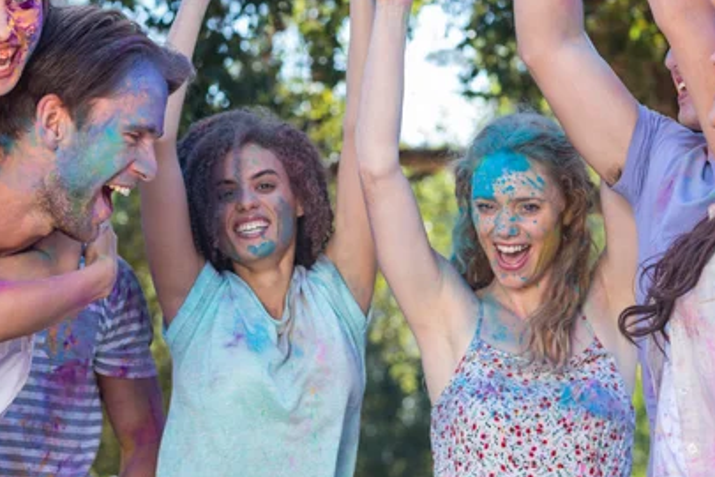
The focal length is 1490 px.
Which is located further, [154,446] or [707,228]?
[154,446]

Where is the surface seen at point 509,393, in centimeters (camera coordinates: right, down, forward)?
(38, 38, 371)

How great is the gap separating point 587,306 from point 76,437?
1.46 metres

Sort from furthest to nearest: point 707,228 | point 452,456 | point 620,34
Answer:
point 620,34, point 452,456, point 707,228

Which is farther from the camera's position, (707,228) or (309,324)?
(309,324)

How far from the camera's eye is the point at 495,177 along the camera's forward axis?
3.97 m

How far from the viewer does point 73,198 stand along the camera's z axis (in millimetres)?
3485

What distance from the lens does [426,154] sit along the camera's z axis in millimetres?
7875

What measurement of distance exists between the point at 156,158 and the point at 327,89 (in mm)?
3435

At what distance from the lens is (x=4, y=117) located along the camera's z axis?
352cm

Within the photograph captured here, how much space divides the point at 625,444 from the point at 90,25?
5.49ft

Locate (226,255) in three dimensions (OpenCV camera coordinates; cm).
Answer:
(-37, 5, 415)

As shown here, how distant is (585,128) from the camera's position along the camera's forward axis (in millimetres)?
3560

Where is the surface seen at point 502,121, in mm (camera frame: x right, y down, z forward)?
(403, -327, 4146)

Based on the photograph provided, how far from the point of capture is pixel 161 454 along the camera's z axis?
3.97 m

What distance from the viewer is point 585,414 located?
144 inches

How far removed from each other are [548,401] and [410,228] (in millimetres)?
558

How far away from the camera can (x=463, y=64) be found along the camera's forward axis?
6728mm

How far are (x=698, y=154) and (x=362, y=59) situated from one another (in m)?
1.07

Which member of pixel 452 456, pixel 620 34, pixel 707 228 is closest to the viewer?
pixel 707 228

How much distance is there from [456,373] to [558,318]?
30 cm

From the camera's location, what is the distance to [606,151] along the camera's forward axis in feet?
11.7

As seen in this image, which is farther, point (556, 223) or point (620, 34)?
point (620, 34)
